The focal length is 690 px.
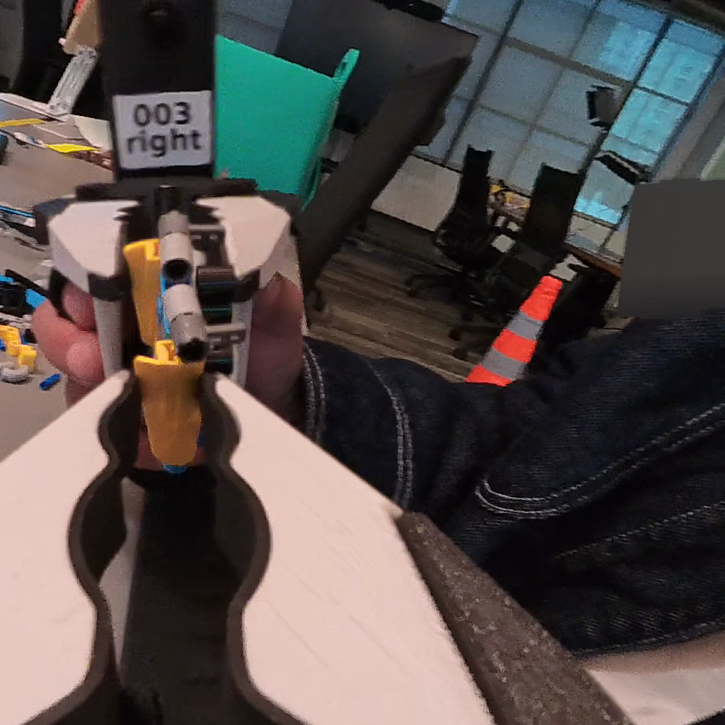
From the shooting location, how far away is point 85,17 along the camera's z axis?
1438 mm

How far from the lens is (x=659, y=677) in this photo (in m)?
0.281

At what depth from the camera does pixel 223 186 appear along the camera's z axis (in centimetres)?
26.2

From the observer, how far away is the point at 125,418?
0.371 feet

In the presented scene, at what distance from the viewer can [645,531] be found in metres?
0.300

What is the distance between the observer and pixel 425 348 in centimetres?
392.7

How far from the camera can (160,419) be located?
5.66 inches

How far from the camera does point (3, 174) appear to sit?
0.878 metres

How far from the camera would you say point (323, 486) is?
0.330 ft
